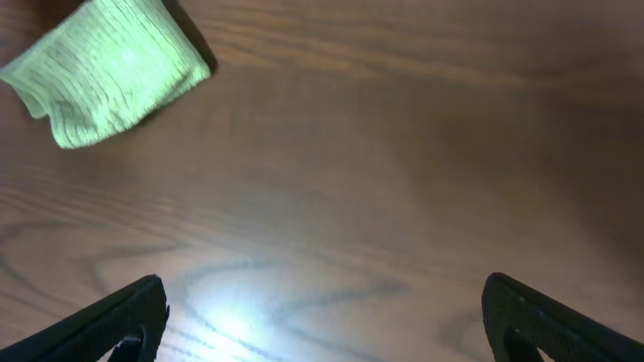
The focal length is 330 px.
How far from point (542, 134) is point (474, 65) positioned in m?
0.08

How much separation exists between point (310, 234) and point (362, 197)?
5.7 centimetres

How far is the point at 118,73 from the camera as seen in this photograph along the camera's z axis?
12.15 inches

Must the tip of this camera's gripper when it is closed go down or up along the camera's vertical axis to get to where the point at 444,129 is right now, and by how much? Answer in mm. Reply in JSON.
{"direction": "up", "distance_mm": 79}

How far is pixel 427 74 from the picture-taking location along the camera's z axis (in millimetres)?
297

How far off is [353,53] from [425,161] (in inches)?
4.81

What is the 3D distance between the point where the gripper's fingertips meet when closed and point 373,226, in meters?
0.19

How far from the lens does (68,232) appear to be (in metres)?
0.32

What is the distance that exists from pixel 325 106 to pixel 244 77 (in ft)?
0.29

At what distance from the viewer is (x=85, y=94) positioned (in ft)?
1.03

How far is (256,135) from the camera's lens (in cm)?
31.0

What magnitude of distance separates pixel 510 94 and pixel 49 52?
1.383 ft

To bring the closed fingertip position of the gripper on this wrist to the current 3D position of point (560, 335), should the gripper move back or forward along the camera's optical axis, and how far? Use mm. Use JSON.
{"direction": "back", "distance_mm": 31}

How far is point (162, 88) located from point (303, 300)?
23.0 centimetres

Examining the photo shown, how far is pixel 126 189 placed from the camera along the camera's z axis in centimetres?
32.0

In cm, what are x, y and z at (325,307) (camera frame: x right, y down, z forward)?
(0.6, 10.9, 27.8)

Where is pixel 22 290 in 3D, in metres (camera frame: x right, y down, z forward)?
(-0.292, 0.109, 0.319)

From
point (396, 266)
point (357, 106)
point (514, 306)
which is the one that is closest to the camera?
point (514, 306)

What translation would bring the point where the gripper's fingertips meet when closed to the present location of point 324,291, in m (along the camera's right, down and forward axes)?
(0.005, 0.061, 0.186)

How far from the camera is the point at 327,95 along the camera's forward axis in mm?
307

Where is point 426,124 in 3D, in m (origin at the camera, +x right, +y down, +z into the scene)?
(0.095, -0.049, 0.291)

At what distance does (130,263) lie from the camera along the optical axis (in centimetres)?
30.8

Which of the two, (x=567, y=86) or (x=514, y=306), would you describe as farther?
(x=567, y=86)

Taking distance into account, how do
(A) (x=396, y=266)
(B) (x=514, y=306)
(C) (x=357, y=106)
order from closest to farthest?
1. (B) (x=514, y=306)
2. (A) (x=396, y=266)
3. (C) (x=357, y=106)

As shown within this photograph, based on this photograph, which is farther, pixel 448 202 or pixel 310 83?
pixel 310 83

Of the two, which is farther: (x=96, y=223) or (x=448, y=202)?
(x=96, y=223)

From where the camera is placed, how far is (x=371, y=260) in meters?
0.28
